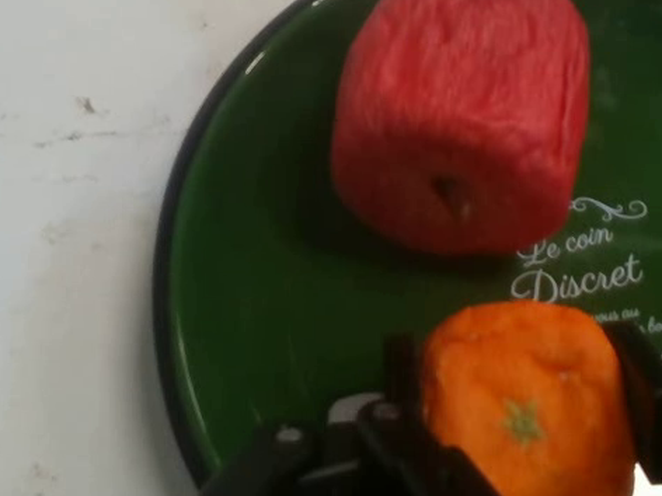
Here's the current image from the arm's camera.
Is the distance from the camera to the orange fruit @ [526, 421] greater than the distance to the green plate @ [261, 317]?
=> Nope.
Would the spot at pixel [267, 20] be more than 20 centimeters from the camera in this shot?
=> Yep.
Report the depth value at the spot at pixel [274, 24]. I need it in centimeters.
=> 24.7 centimeters.
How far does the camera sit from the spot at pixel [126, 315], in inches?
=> 9.6 inches.
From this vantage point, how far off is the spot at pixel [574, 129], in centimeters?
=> 20.6 centimeters.
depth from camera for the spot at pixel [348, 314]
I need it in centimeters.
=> 24.1 centimeters.
